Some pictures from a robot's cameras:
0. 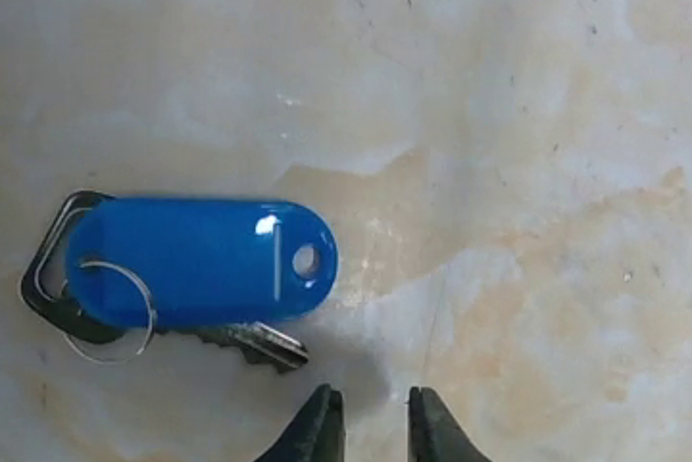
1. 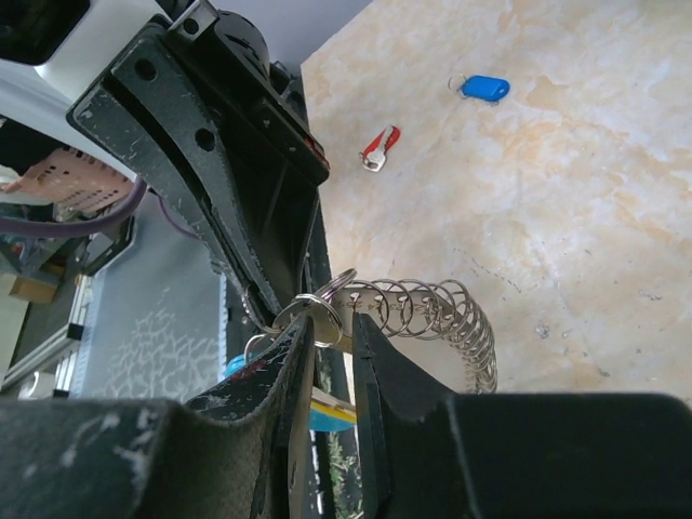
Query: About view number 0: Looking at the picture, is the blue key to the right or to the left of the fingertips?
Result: left
